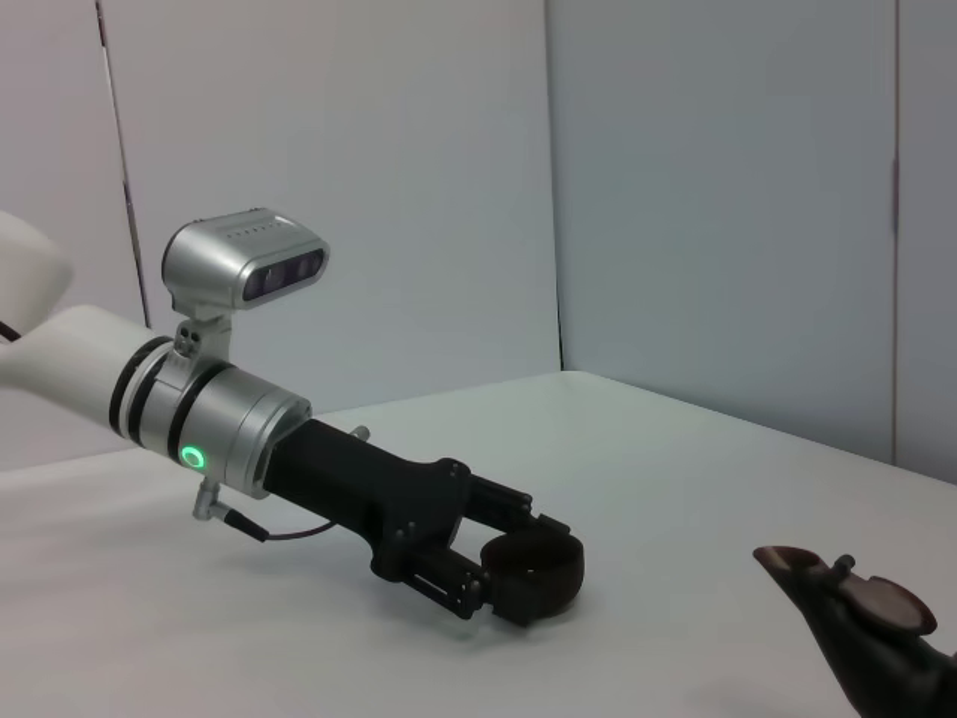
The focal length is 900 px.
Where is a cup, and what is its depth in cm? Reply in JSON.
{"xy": [537, 570], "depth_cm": 43.5}
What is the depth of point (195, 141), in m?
0.763
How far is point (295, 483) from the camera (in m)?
0.447
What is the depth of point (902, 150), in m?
0.582
